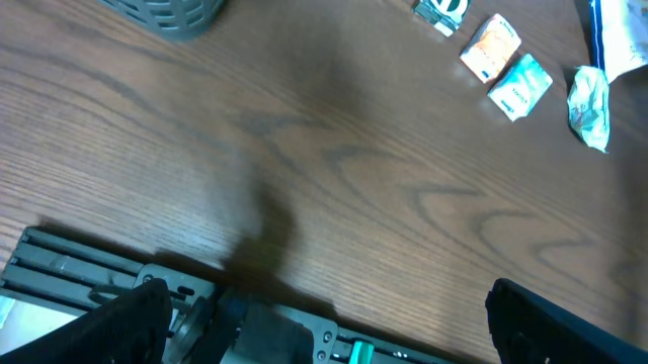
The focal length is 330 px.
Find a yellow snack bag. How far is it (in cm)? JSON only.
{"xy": [493, 44], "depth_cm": 42.4}
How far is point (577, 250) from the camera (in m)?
0.464
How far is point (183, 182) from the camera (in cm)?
33.5
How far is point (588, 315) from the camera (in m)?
0.458
